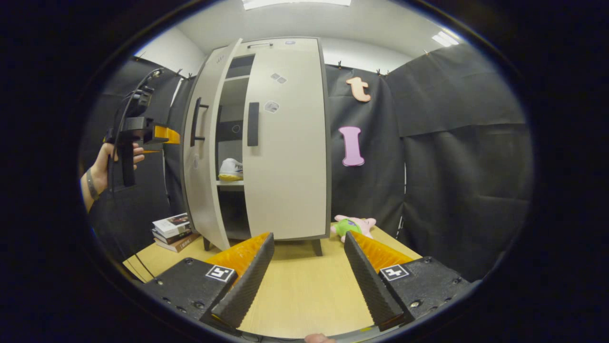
Prompt: Please identify which of the spot at pixel (414, 231) and the spot at pixel (378, 275) is nearest the camera.
Response: the spot at pixel (378, 275)

Prompt: i need the depth for the spot at pixel (342, 185)
Response: 100.5 cm

Prompt: The spot at pixel (346, 160) and the spot at pixel (414, 231): distance?
Response: 84.8 cm

Prompt: Report the depth value at the spot at pixel (412, 186).
Response: 93.3 cm

Prompt: What's the distance from my viewpoint to the spot at pixel (381, 212)?
Response: 103.4 cm

